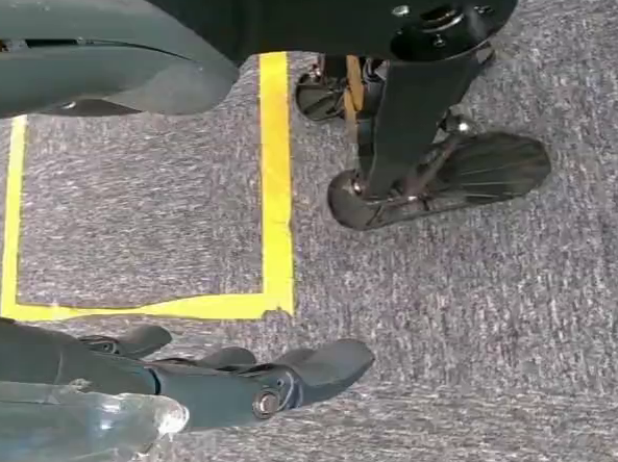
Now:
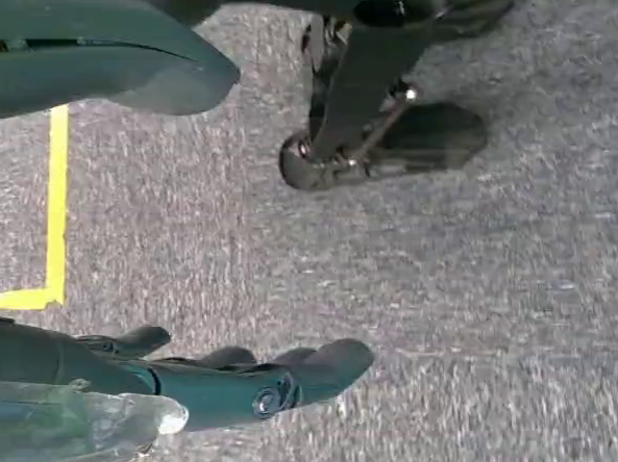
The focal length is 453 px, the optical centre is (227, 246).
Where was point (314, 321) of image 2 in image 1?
hidden
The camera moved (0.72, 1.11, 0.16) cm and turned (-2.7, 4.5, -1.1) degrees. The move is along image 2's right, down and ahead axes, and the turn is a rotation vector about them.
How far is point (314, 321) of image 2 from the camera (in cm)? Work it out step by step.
Same point in image 1: hidden, so can't triangulate
Depth by eye ≈ 39.5 cm
